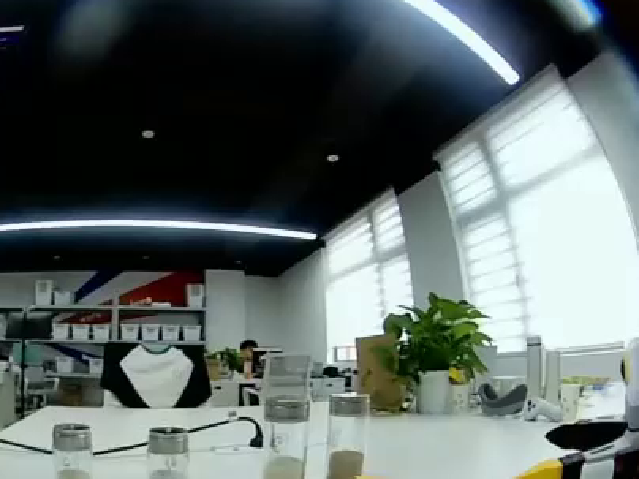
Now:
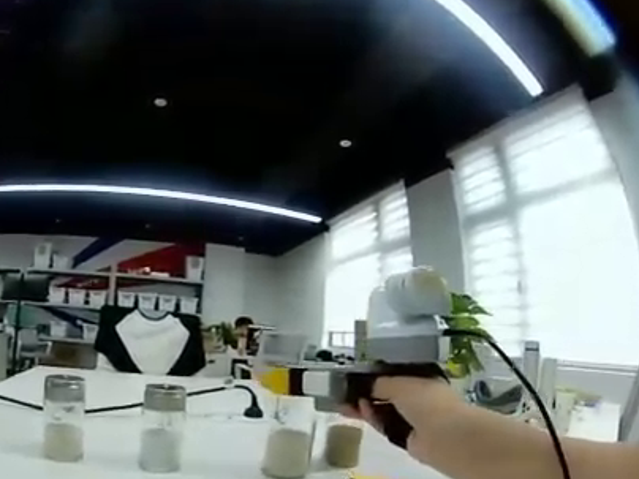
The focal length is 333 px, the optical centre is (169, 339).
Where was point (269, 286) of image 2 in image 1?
[270, 308]
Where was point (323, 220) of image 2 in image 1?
[318, 236]
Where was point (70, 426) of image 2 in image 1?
[79, 472]
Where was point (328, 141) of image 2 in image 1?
[316, 156]
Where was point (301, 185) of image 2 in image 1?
[293, 203]
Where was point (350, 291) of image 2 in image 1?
[350, 305]
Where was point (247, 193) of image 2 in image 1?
[241, 216]
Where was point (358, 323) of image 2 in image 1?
[359, 339]
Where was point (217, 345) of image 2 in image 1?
[223, 371]
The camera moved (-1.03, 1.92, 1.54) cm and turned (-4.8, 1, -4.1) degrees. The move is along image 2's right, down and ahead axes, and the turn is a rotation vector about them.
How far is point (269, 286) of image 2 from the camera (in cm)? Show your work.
In image 1: (270, 308)
Lens distortion: small
Corrected for the turn = (270, 308) rotated by (4.8, -1, 4.1) degrees = (268, 287)
Disparity in x = 268 - 269 = -1 px, too small to triangulate
Estimated depth: about 516.1 cm
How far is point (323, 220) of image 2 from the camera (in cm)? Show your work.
In image 1: (318, 236)
Lens distortion: too large to triangulate
Estimated depth: about 396.0 cm
